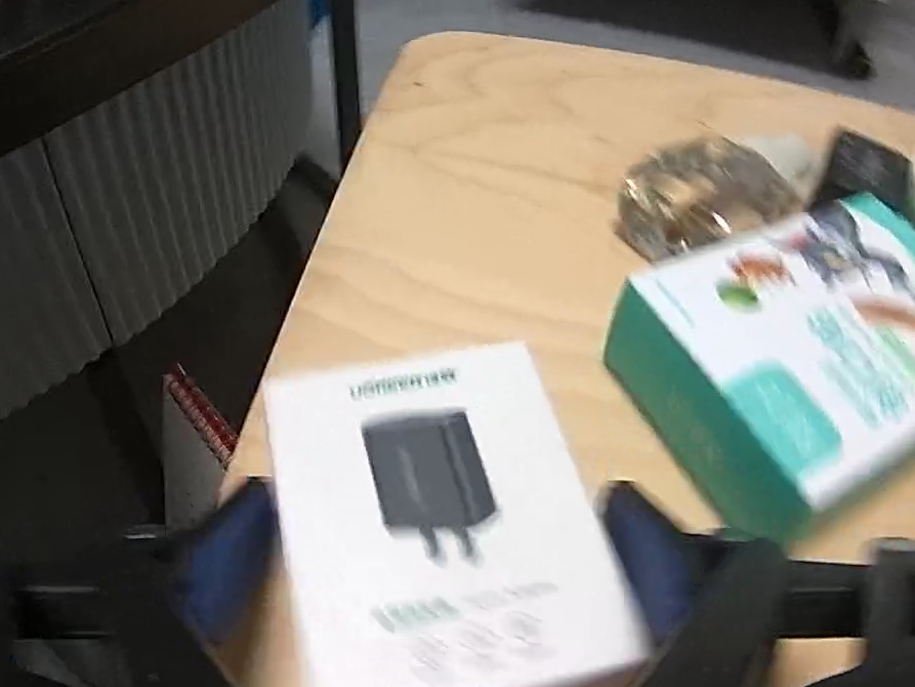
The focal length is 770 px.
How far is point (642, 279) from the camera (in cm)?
18.2
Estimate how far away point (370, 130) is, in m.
0.27
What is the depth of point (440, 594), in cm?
13.1
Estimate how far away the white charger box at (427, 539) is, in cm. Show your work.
True size ≈ 5.9 cm
Opposite edges: (286, 562), (595, 513)
Size in the image = sqrt((595 - 286)^2 + (562 - 513)^2) = 313 px
Distance = focal length * true size / size in the image = 770 * 5.9 / 313 = 14.5 cm
